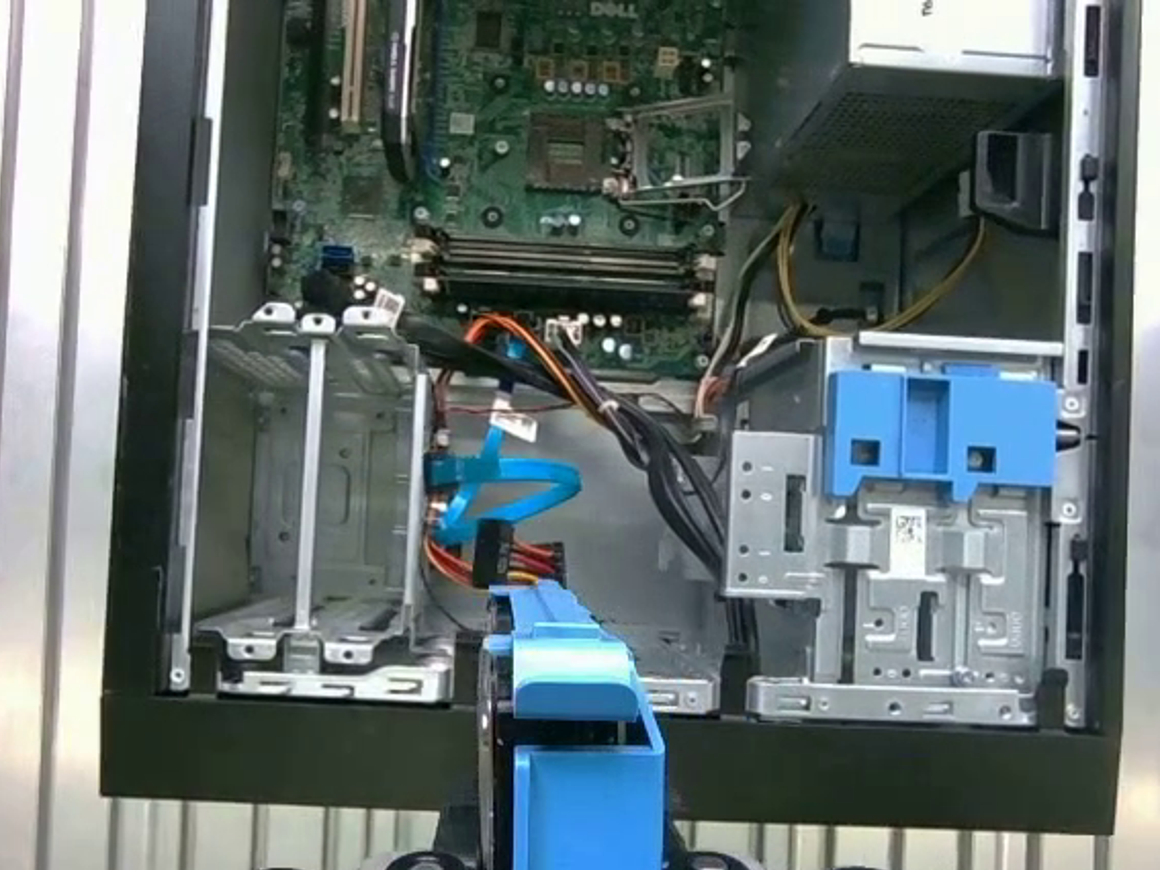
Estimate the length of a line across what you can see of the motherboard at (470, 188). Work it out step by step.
True size ≈ 24.8 cm
Edge pixels: (273, 188), (735, 188)
Size in pixels = 735 - 273 = 462 px
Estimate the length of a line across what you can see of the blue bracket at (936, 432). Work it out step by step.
True size ≈ 8.3 cm
Edge pixels: (827, 432), (1054, 432)
Size in pixels = 1054 - 827 = 227 px
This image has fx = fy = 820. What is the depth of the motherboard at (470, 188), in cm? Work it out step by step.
Depth = focal length × true size / size in pixels = 820 × 24.8 / 462 = 44.0 cm
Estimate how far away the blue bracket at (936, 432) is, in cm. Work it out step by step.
Depth = focal length × true size / size in pixels = 820 × 8.3 / 227 = 30.0 cm
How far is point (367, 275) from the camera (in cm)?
43.9
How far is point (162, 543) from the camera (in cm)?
27.8
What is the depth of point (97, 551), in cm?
45.0
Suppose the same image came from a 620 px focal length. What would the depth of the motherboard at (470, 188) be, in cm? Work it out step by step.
Depth = focal length × true size / size in pixels = 620 × 24.8 / 462 = 33.3 cm
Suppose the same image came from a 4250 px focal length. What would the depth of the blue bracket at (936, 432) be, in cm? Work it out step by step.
Depth = focal length × true size / size in pixels = 4250 × 8.3 / 227 = 155.4 cm
